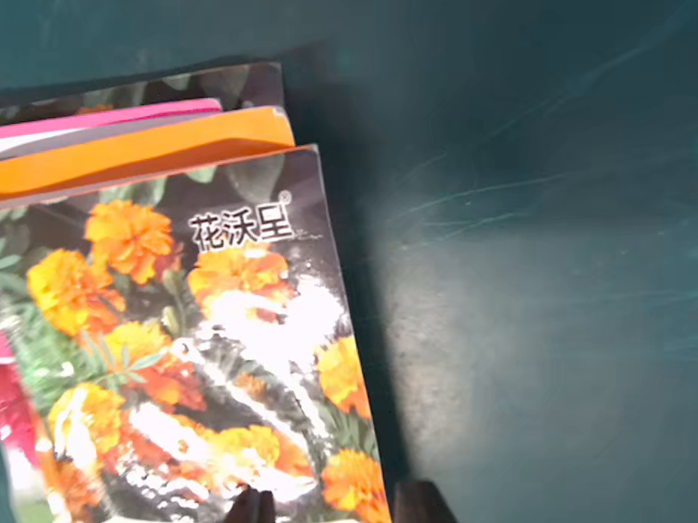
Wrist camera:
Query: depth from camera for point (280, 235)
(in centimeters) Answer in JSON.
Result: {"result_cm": 12.2}
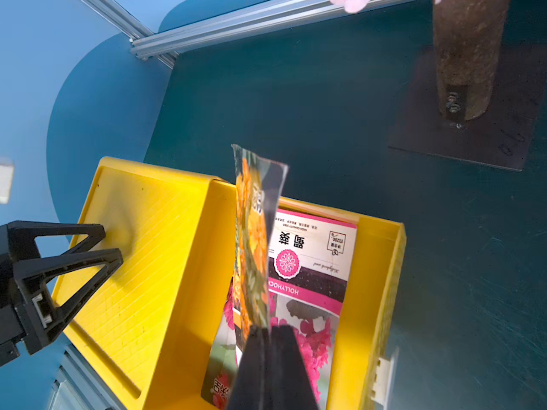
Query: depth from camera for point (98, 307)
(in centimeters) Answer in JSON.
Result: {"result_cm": 28.7}
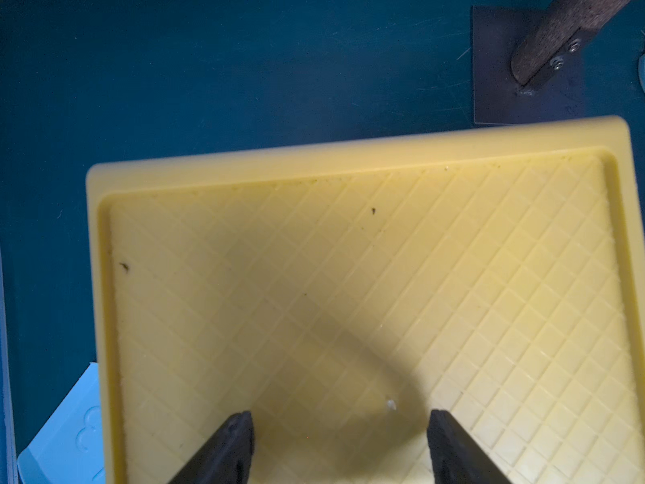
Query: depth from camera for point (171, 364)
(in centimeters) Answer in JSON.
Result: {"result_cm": 9.6}
